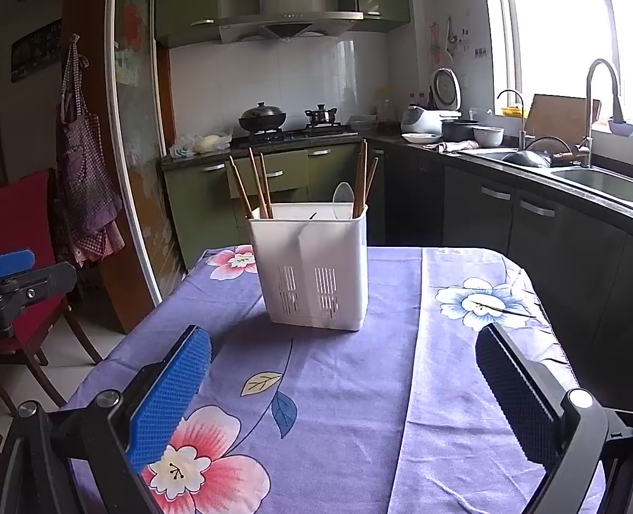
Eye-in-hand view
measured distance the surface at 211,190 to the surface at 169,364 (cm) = 195
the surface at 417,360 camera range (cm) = 36
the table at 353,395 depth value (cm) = 33
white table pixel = can't see any white table
